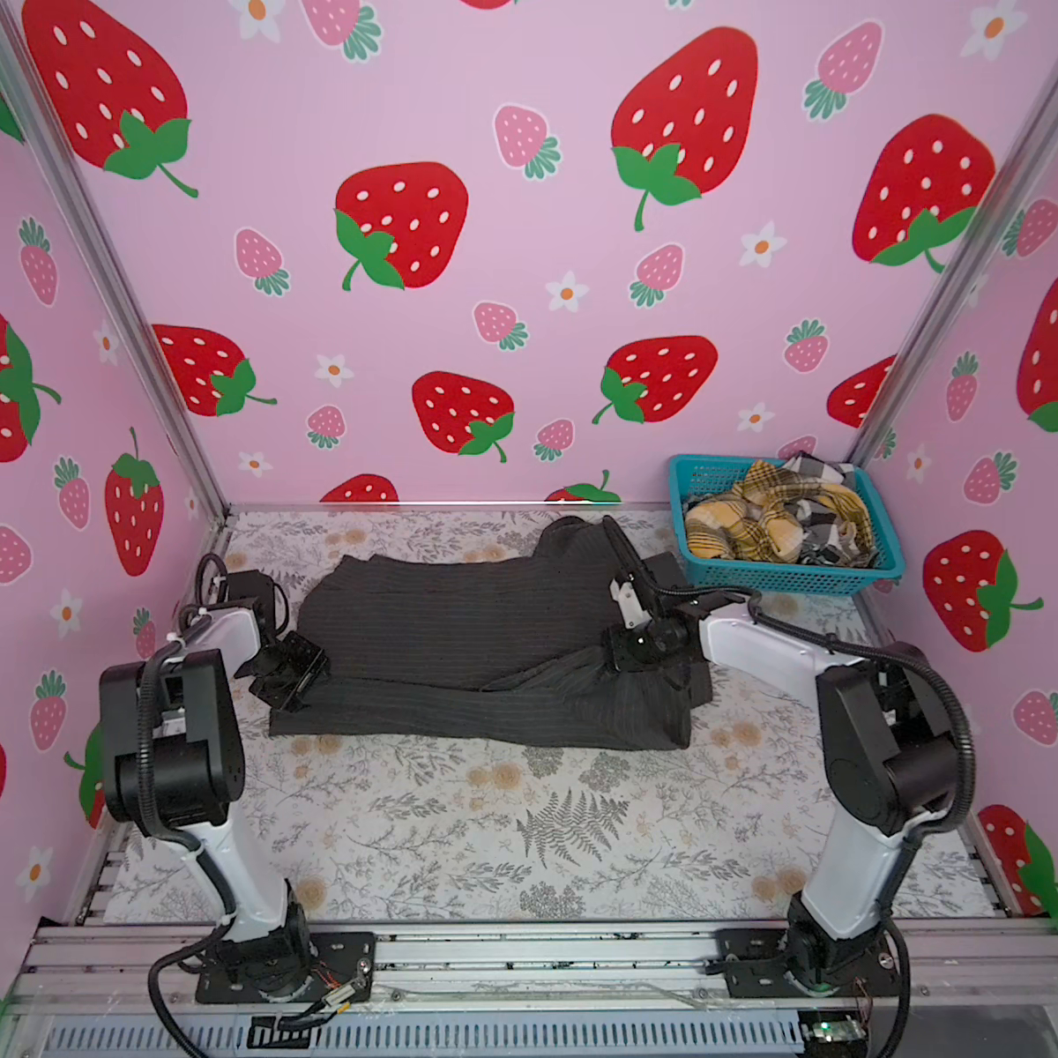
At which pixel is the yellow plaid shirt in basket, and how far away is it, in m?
(749, 522), 1.073 m
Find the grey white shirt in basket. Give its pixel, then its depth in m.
(824, 540), 1.007 m
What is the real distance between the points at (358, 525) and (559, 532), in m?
0.38
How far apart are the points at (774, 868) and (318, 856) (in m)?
0.59
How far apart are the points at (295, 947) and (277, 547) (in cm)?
68.7
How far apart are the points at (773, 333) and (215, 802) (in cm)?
99.6
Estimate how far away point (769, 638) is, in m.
0.62
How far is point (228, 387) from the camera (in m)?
1.07
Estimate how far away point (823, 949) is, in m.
0.65
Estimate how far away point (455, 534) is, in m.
1.19
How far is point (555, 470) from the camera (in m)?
1.21
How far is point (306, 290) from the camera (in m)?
0.95
